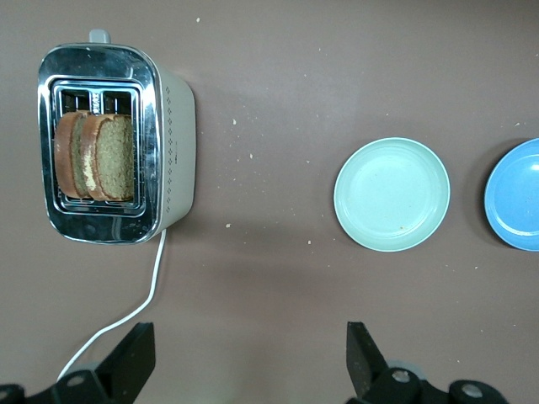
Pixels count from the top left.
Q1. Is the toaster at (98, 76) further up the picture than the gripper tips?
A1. Yes.

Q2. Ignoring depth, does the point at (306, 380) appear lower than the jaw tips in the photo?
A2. Yes.

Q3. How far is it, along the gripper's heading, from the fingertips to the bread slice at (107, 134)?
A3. 223mm in the pointing direction.

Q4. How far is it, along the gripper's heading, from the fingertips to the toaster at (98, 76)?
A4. 237mm in the pointing direction.

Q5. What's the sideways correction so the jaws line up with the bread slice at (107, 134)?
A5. My estimate is 181mm left.

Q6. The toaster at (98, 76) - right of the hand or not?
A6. no

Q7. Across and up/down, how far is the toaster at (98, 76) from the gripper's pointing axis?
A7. The gripper should go 196mm left and 196mm up.

